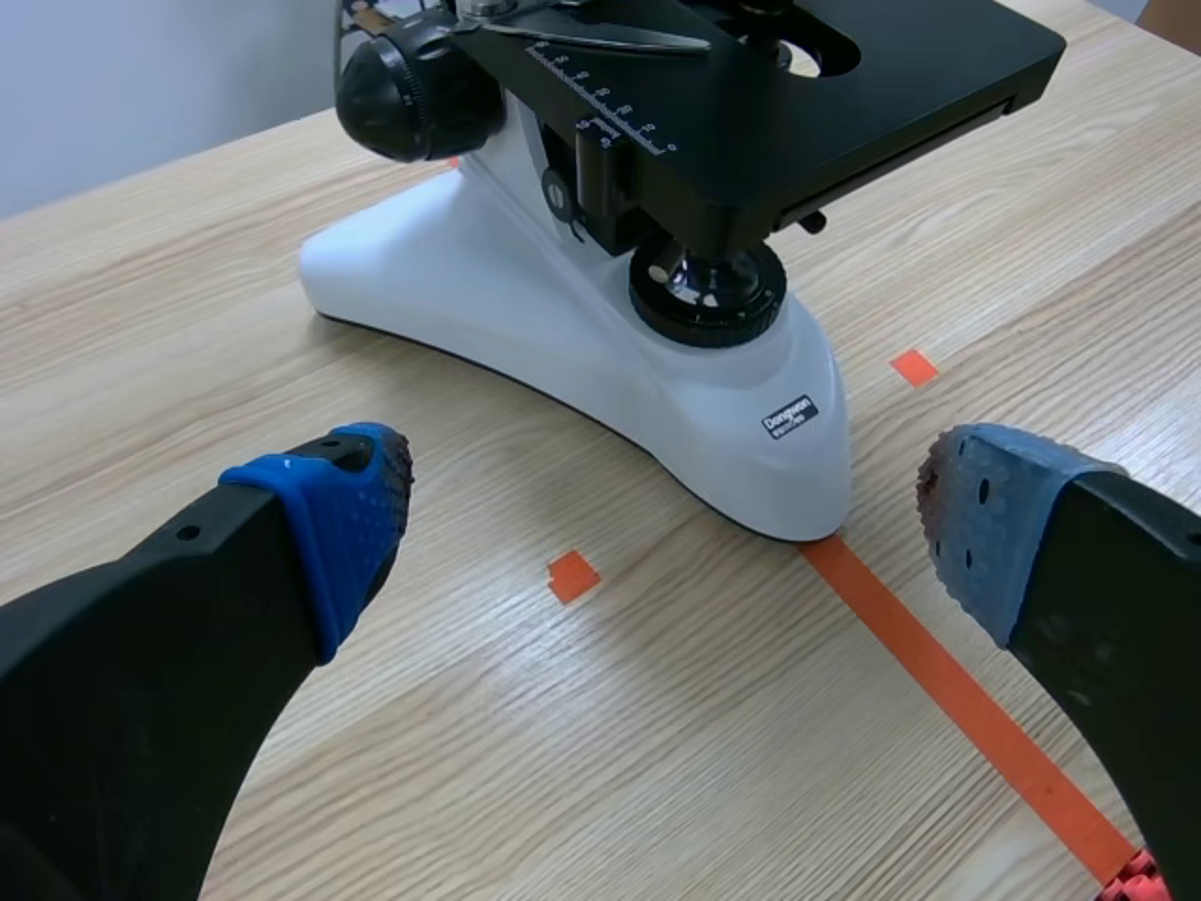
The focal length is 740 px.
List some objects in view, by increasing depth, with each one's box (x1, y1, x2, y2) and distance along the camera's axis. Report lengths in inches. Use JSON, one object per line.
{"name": "orange tape", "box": [799, 537, 1135, 884], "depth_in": 10.5}
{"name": "orange tape", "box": [548, 550, 600, 604], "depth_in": 12.6}
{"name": "orange tape", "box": [891, 349, 938, 387], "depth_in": 15.3}

